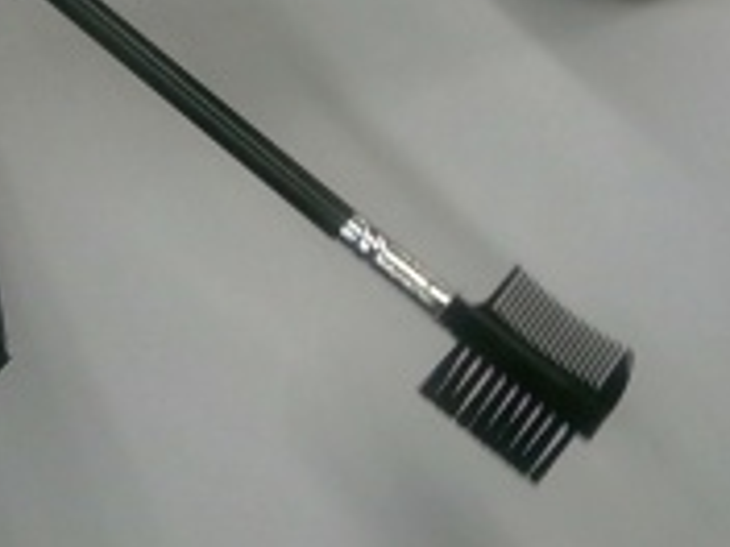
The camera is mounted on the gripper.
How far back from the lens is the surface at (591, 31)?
Approximately 27.3 cm.
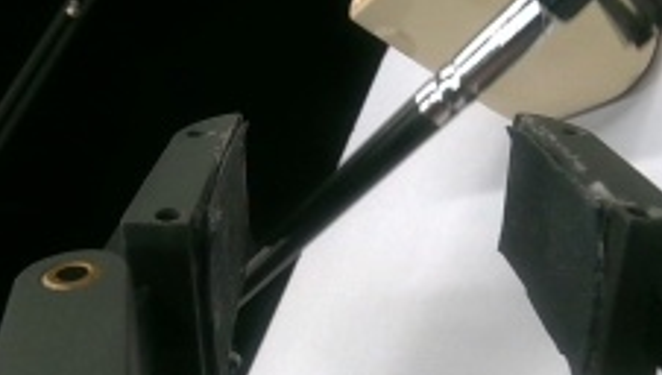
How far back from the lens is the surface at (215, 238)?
Approximately 8.2 cm.
